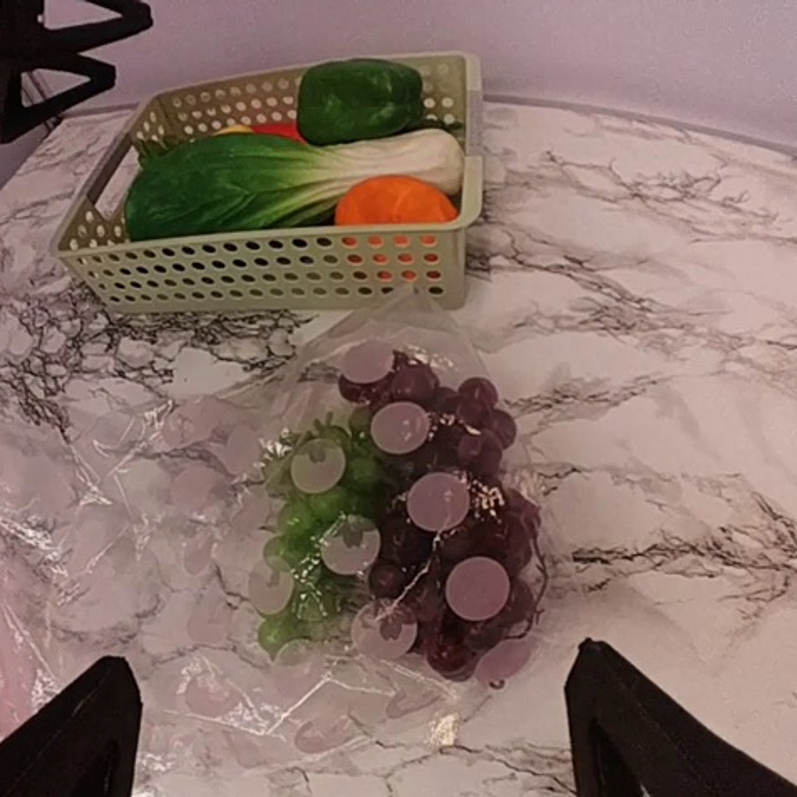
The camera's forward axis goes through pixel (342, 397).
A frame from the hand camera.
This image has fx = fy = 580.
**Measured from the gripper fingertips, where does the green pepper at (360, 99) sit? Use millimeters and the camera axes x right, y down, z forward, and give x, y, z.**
(11, -258, 270)

